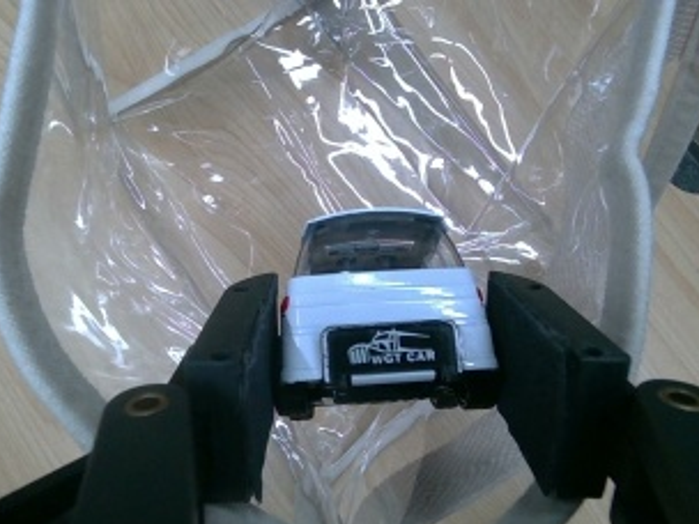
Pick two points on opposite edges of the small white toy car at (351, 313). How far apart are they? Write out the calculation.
Actual size ≈ 3.8 cm
Opposite edges: (280, 318), (482, 305)
Size in the image = sqrt((482 - 280)^2 + (318 - 305)^2) = 202 px
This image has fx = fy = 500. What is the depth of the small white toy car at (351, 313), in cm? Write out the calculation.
Depth = focal length * actual size / size in the image = 500 * 3.8 / 202 = 9.4 cm
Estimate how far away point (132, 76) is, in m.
0.290
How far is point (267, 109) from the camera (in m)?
0.293
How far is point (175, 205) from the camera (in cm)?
28.0
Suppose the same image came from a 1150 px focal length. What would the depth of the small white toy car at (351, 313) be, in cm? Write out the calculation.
Depth = focal length * actual size / size in the image = 1150 * 3.8 / 202 = 21.6 cm
